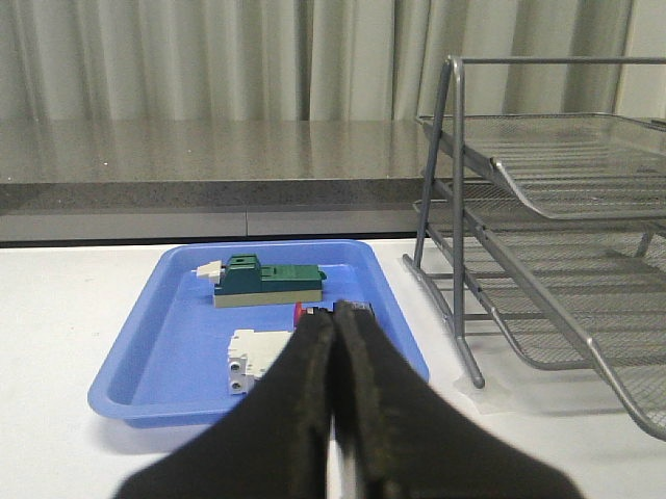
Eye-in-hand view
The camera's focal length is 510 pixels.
1. the camera and the surface at (322, 225) less than 0.3 m apart? (yes/no)
no
2. Does the surface at (348, 364) sit beyond the 0.18 m mark from the camera? (yes/no)
no
3. At what distance from the camera does the surface at (35, 329) appear?
0.5 m
4. Determine the distance from the surface at (125, 80) to the surface at (302, 61).
0.5 m
5. What's the range from the camera to the surface at (302, 61)?
1.3 m
